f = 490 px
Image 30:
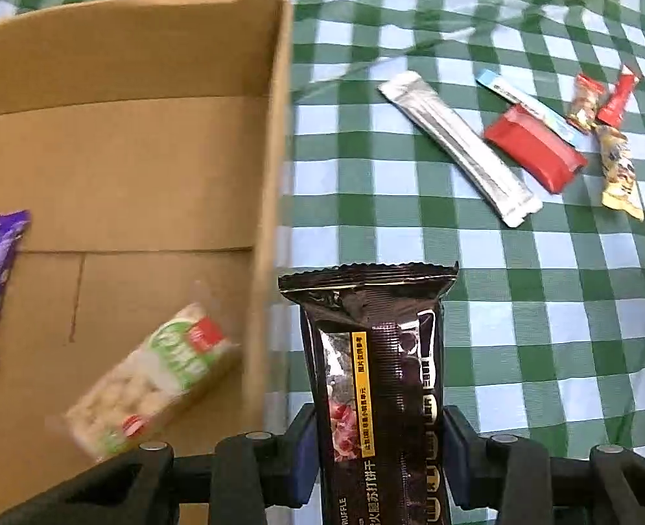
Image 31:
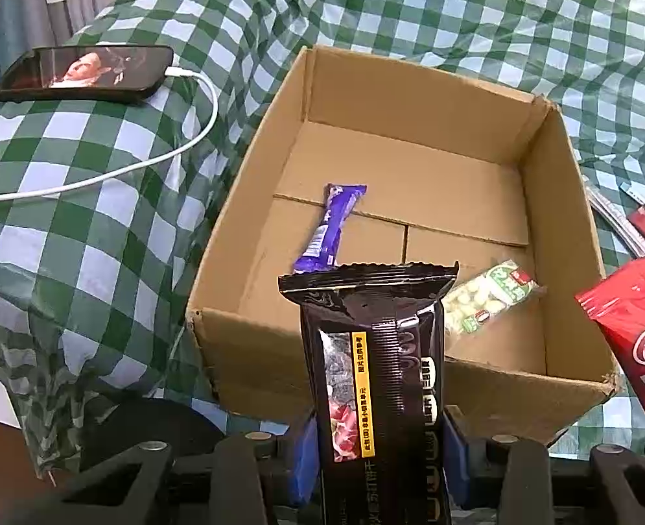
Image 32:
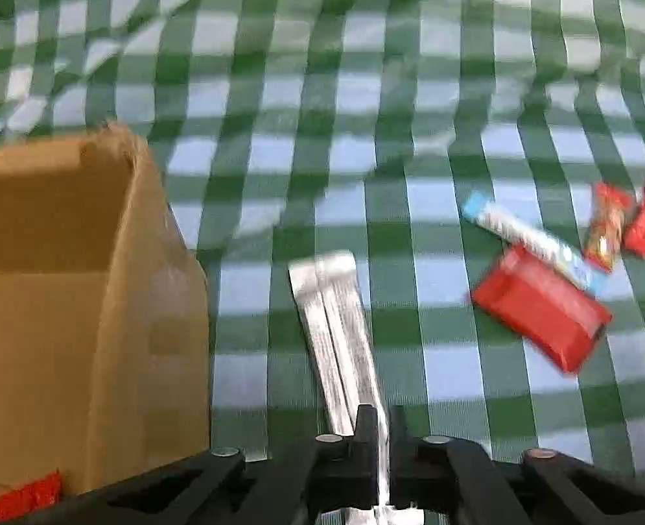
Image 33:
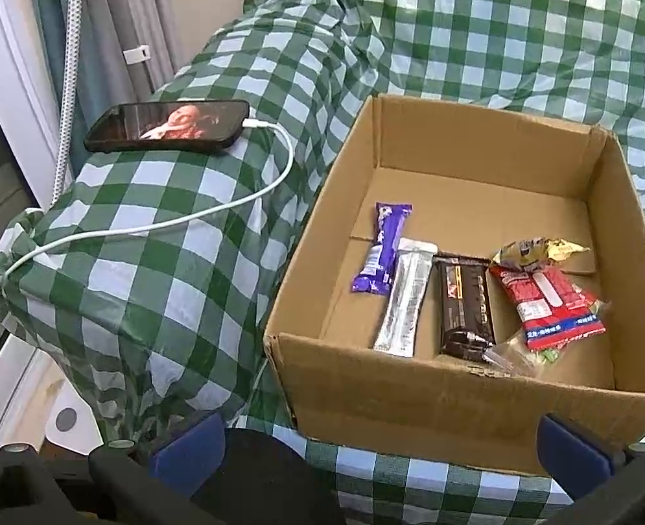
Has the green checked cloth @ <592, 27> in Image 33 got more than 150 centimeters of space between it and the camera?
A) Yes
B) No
B
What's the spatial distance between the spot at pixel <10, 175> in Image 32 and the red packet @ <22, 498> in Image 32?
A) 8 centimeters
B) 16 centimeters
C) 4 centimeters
B
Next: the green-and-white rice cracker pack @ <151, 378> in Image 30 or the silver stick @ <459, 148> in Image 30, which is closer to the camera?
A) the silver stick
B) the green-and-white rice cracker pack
B
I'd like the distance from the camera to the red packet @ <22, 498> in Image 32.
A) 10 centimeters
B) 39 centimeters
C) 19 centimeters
C
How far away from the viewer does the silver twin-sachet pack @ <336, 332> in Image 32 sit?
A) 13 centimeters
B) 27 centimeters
B
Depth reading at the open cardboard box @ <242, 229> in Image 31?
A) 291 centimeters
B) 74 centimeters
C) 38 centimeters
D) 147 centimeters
C
